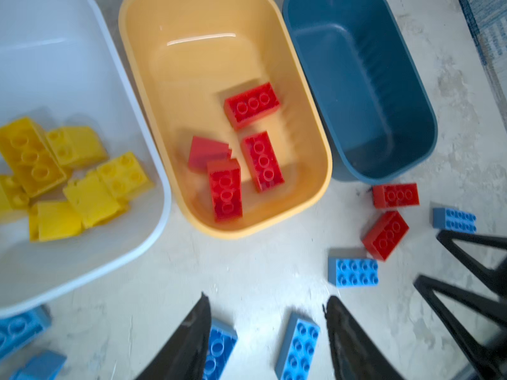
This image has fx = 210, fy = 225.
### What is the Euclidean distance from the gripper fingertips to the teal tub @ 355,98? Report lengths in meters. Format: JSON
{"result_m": 0.312}

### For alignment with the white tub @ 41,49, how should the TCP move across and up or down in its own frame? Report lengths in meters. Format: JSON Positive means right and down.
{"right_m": -0.235, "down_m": -0.106}

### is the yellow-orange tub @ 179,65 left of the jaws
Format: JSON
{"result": true}

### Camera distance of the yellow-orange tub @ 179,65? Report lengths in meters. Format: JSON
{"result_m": 0.250}

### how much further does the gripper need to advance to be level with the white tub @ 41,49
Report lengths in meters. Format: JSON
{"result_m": 0.191}

